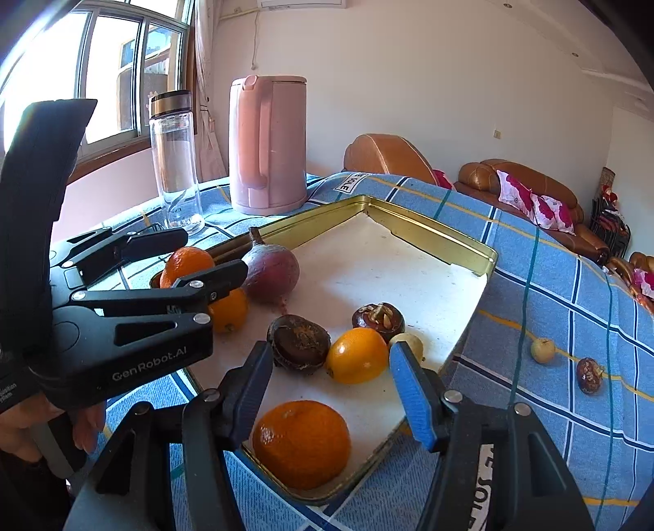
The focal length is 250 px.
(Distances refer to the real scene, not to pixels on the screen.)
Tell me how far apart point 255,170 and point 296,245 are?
0.120 m

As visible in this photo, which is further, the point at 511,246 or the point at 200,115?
the point at 200,115

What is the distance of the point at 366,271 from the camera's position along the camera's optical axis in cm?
26.0

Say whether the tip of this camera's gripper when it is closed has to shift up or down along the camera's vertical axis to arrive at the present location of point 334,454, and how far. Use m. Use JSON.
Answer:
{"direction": "down", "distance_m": 0.038}

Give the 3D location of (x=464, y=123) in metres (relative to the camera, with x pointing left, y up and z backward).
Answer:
(-1.354, 1.591, -1.900)

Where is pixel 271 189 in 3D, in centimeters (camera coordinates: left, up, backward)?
(9.1, 14.3, -36.4)

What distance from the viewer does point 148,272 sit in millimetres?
248

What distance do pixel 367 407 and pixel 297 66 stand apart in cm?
255.2

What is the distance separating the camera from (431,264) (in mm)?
279

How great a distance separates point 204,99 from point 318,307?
7.742ft

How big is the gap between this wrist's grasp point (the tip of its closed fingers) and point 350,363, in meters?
0.021

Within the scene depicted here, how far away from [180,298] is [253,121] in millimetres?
256

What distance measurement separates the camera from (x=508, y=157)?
6.623 feet

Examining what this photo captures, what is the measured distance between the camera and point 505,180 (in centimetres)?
177.8

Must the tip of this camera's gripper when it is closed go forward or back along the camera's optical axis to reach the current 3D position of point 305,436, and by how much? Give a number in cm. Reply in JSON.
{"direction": "back", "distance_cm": 3.8}

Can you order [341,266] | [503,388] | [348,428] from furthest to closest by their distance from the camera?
[341,266] → [503,388] → [348,428]

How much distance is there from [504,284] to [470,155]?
258.9 cm

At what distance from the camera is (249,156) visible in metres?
0.279

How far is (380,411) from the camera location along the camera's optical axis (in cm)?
14.1

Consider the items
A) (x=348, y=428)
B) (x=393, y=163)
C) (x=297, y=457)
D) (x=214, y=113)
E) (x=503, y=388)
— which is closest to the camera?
(x=297, y=457)

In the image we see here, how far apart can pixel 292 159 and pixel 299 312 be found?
267mm

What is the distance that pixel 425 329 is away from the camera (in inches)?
7.87

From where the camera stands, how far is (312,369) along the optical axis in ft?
0.485

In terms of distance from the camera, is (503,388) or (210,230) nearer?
(503,388)

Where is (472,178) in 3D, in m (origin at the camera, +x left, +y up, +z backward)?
(-1.367, 0.987, -1.987)

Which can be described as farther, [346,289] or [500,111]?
[500,111]

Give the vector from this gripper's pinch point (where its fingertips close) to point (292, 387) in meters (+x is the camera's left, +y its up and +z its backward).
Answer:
(0.026, -0.033, -0.023)
